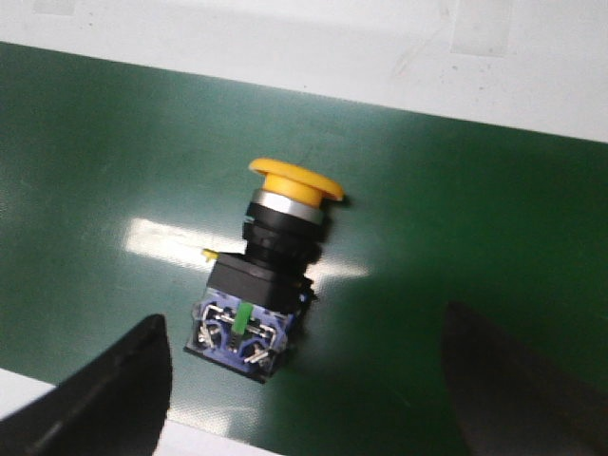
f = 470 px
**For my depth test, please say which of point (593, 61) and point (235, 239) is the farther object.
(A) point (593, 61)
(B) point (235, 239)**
(A) point (593, 61)

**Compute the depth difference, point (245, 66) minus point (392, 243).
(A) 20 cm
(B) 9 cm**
(B) 9 cm

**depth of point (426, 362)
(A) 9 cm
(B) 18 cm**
(B) 18 cm

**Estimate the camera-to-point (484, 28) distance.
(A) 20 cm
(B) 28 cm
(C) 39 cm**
(B) 28 cm

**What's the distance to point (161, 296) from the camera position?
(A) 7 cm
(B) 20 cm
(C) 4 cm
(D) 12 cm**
(B) 20 cm

